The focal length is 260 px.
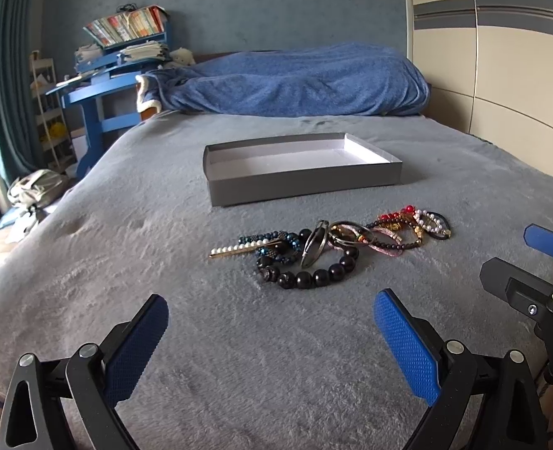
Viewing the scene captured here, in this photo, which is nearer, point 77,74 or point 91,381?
point 91,381

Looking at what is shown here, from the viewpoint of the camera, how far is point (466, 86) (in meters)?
1.17

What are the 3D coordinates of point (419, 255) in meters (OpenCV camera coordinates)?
(0.144, 0.030, 0.227)

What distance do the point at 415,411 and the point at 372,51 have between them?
1.51m

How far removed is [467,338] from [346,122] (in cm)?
83.6

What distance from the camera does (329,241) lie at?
0.830 feet

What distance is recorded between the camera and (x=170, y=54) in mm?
1383

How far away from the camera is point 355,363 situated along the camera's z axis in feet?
0.46

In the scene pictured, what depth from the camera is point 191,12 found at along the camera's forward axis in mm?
1322

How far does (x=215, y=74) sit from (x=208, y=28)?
672mm

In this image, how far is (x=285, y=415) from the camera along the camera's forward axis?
0.373 feet

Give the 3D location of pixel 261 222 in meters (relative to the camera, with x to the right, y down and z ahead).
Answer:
(-0.017, -0.003, 0.293)

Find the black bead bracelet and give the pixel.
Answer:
(313,275)

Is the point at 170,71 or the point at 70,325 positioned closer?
the point at 70,325

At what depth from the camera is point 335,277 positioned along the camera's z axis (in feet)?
0.68

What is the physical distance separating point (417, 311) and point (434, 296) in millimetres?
26

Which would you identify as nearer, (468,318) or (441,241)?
(468,318)

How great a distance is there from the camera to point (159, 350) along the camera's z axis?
0.15m
